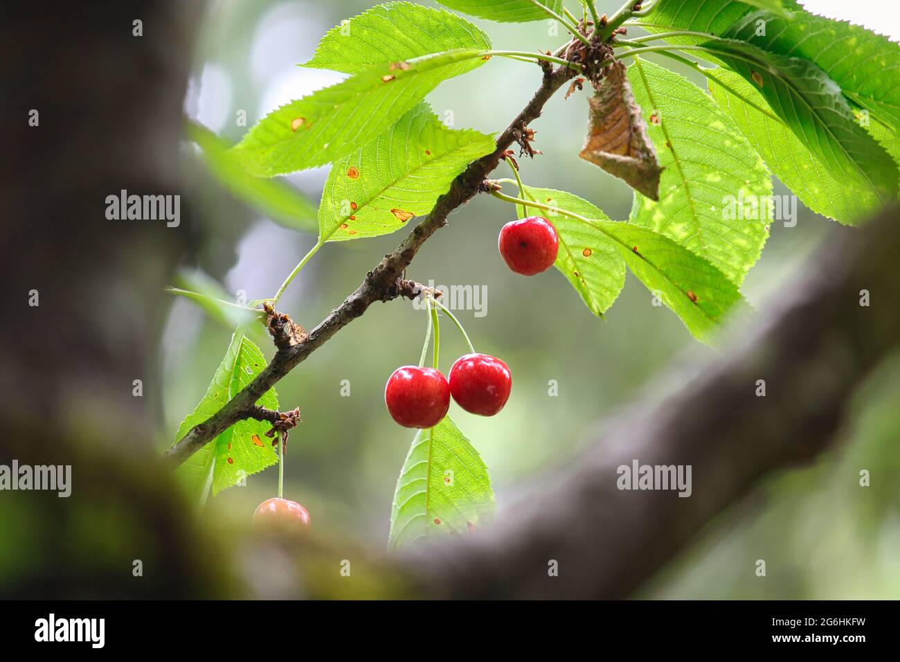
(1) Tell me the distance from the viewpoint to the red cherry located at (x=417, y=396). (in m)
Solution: 0.376 m.
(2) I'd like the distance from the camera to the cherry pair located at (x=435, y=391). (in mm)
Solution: 378 mm.
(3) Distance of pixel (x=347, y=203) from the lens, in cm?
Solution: 36.5 cm.
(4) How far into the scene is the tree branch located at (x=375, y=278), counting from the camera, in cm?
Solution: 34.1 cm.
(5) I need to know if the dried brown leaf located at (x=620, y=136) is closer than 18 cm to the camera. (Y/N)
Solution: N.
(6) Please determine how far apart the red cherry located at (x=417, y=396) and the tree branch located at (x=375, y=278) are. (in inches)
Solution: 2.1 in.
